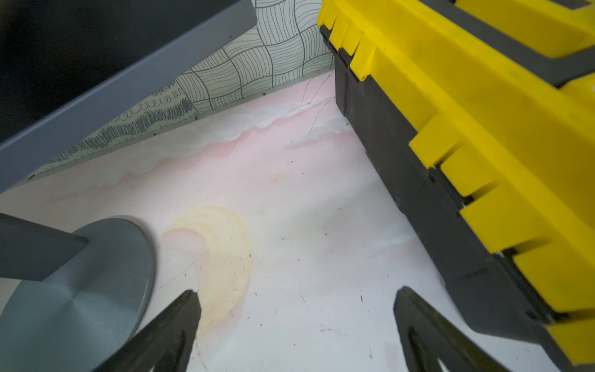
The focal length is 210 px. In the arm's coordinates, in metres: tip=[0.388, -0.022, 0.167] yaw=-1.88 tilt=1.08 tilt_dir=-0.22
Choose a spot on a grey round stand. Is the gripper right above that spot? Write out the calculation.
Grey round stand: pixel (71, 316)
Where the gripper would land: (318, 322)
Error right in the picture ≈ -0.291 m
Error up in the picture ≈ 0.005 m
Picture right, in the arm's axes = (cos(yaw), sin(yaw)) = (cos(-1.88), sin(-1.88)) = (-0.304, -0.953)
Picture up, in the arm's axes = (-sin(yaw), cos(yaw)) = (0.953, -0.304)
Move = error right * picture right + error up * picture up = -0.291 * (-0.304, -0.953) + 0.005 * (0.953, -0.304) = (0.093, 0.276) m
Goal = tip + move = (0.388, -0.022) + (0.093, 0.276) = (0.481, 0.254) m
Length of the move = sqrt(0.093^2 + 0.276^2) = 0.291 m
Lined up (within 0.02 m)? 0.291 >= 0.02, so no
